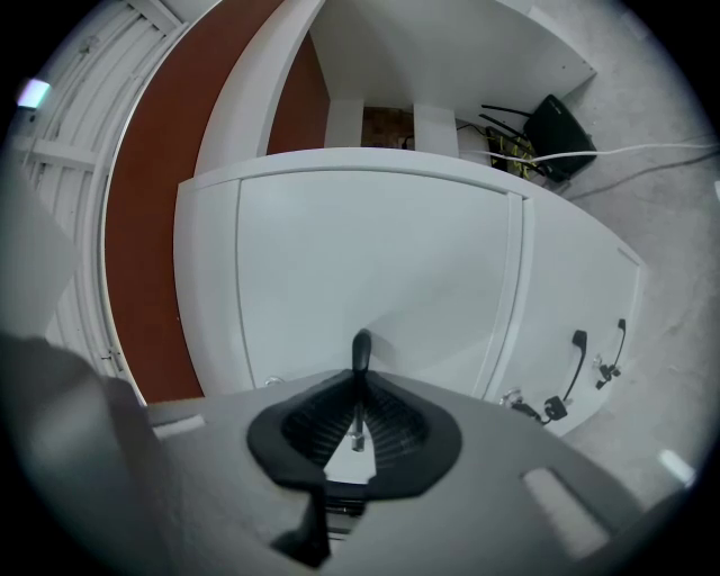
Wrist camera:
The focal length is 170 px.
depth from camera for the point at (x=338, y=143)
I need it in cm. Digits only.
44.3

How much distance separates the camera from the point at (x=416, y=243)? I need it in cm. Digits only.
8.6

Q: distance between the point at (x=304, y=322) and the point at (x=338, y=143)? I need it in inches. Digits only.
23.2

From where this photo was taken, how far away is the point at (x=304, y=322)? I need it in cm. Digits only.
10.2

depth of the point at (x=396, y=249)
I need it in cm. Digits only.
8.8

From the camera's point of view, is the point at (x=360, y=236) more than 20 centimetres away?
nope

